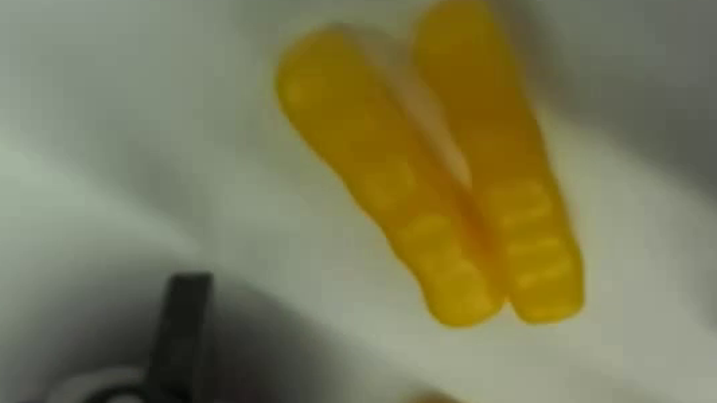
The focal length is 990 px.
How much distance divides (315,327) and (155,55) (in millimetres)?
57

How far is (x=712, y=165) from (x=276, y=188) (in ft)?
0.224

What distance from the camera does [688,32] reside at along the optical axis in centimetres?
14.6

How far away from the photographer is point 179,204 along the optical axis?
0.166 metres

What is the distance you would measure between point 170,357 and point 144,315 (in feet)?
0.174

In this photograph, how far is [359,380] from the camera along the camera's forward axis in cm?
18.3

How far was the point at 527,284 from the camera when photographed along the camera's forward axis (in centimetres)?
15.6

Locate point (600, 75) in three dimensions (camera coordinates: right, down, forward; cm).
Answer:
(3.6, -1.9, 15.0)

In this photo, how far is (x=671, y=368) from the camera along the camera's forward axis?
7.00 inches

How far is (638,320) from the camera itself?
0.173 meters

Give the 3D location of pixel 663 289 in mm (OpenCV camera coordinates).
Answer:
(51, 15, 169)

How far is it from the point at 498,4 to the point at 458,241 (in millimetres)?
36

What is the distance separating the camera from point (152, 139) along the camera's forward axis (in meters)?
0.159

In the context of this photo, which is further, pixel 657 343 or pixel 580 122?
pixel 657 343

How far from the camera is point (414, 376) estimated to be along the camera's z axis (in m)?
0.182

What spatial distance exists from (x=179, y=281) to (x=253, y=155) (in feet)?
0.083

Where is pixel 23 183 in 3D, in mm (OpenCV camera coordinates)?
(-57, -3, 165)

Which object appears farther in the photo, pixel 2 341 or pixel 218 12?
pixel 2 341

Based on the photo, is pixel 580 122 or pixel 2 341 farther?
pixel 2 341

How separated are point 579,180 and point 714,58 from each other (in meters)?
0.027

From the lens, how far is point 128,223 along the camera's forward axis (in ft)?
0.552
